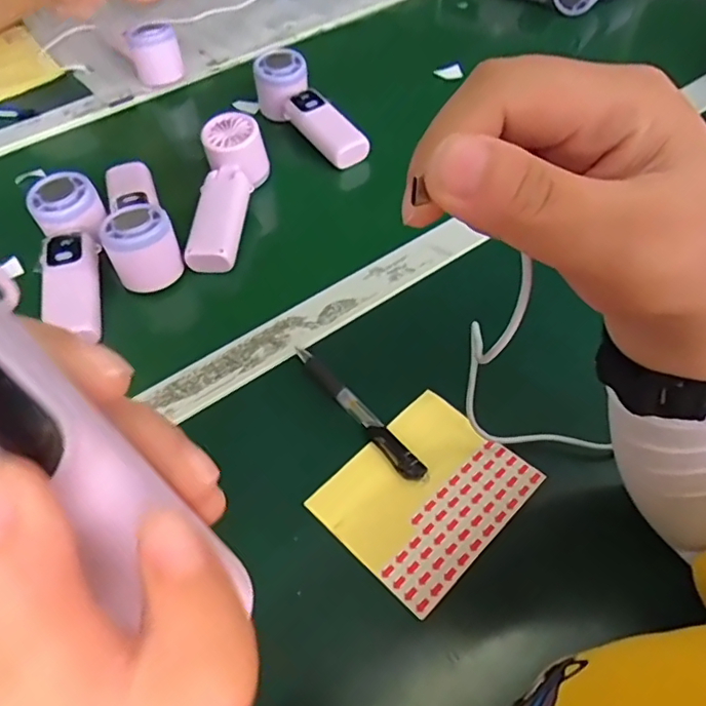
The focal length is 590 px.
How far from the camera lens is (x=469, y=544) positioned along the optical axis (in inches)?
13.91

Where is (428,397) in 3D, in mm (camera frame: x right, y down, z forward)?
(54, 32, 418)

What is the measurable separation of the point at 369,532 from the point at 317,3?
778mm

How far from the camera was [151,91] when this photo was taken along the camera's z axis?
70.8 cm

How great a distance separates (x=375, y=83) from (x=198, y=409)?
51.8 cm

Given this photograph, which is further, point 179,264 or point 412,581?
point 179,264

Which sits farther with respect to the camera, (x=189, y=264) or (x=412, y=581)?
(x=189, y=264)

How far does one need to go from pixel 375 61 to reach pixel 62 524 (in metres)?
0.781

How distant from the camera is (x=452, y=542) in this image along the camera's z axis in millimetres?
355

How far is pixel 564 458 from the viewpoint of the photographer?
1.273ft

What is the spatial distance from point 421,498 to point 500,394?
0.096 meters

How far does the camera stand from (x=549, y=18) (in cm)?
81.1

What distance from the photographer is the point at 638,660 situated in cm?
24.1

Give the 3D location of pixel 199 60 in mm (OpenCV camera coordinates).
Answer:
(-198, -378, 756)

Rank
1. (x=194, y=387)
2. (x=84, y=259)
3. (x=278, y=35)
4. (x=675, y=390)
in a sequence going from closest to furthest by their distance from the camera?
(x=675, y=390) < (x=194, y=387) < (x=84, y=259) < (x=278, y=35)

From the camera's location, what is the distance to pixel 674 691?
0.219 m

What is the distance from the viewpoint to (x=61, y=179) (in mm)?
514

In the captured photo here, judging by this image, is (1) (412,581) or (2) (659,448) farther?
(1) (412,581)

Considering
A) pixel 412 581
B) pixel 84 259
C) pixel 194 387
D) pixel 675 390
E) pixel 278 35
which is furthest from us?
pixel 278 35

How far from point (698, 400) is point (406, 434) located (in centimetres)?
20.1

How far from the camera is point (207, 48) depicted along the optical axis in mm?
772

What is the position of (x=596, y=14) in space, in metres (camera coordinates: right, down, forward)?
(0.348, -0.483, 0.838)

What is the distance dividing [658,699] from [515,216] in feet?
0.640
